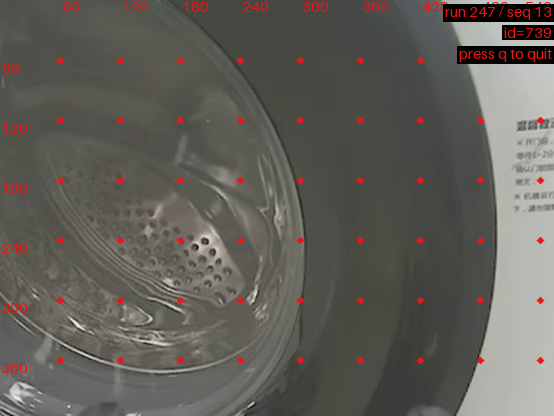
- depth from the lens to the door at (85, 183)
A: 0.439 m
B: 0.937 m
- A: 0.439 m
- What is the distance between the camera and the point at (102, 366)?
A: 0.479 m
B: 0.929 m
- A: 0.479 m
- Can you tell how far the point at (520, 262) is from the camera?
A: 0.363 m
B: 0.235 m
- A: 0.363 m
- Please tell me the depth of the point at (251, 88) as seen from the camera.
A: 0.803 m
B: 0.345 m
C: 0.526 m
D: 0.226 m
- B: 0.345 m
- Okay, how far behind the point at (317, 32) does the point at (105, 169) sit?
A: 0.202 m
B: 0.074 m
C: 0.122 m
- C: 0.122 m
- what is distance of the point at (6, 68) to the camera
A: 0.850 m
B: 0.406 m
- B: 0.406 m
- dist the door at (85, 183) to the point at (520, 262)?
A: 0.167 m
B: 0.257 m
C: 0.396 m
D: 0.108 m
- B: 0.257 m
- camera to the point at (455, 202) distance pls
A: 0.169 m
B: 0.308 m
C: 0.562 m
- B: 0.308 m
